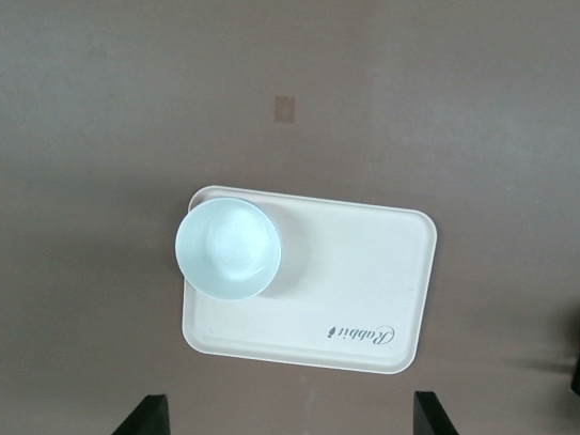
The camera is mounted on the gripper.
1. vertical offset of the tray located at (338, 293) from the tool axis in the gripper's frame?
1.3 inches down
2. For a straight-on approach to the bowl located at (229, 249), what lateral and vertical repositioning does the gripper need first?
4.0 inches left, 1.0 inches up
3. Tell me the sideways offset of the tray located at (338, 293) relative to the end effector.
1.3 inches right
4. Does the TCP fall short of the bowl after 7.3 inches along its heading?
yes
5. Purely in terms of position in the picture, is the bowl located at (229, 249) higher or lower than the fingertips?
higher
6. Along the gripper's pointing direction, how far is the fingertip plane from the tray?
14.4 inches
